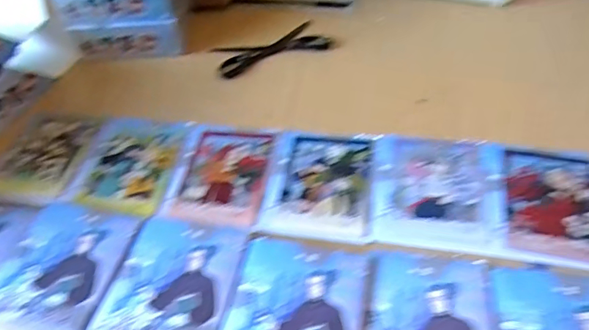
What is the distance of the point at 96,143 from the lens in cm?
55.4

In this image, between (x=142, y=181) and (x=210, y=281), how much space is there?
15.7 centimetres

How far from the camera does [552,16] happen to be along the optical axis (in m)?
0.668

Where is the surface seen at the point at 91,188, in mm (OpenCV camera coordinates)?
(-217, 25, 506)

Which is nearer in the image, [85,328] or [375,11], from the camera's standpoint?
[85,328]

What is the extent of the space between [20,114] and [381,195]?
0.463m

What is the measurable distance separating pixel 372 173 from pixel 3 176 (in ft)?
1.343

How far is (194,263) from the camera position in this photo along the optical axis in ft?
1.402

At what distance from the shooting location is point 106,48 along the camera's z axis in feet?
2.171

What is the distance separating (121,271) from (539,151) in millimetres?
431

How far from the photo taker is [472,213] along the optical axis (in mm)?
450

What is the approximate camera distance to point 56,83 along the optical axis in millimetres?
645

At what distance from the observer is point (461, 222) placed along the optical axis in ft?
1.459

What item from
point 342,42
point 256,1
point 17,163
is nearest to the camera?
point 17,163

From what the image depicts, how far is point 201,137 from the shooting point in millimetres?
552

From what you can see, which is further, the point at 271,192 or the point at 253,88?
the point at 253,88

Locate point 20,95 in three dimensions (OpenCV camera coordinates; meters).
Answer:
(-0.339, -0.086, 0.585)

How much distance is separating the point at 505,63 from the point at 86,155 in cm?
52.4

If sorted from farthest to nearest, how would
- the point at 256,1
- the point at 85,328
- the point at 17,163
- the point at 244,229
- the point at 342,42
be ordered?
the point at 256,1, the point at 342,42, the point at 17,163, the point at 244,229, the point at 85,328

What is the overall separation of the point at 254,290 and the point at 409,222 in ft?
0.522

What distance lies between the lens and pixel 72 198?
503 millimetres

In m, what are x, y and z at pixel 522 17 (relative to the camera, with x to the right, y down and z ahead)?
(0.323, -0.209, 0.671)

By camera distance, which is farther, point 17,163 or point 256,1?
point 256,1
